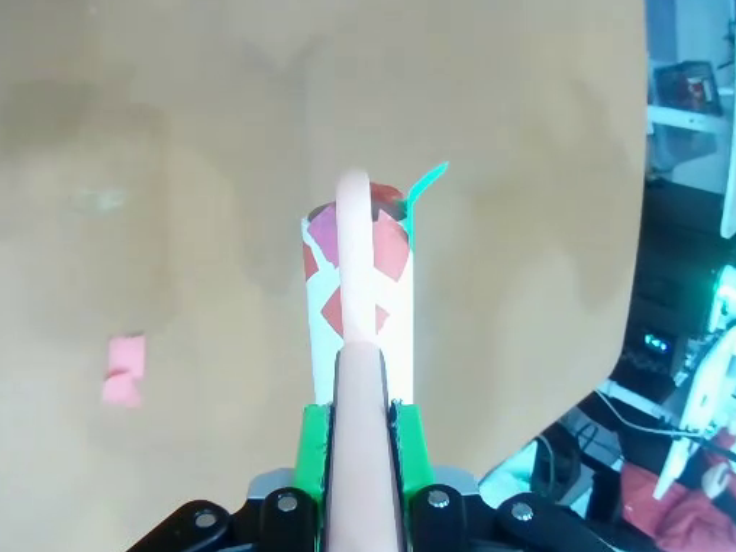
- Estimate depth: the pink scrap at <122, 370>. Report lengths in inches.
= 10.6
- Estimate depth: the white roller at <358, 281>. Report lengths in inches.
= 6.2
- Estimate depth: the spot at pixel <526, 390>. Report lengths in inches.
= 21.5
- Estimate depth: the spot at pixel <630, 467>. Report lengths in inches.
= 73.5
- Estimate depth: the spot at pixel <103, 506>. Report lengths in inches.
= 11.0
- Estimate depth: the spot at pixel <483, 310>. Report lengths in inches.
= 17.9
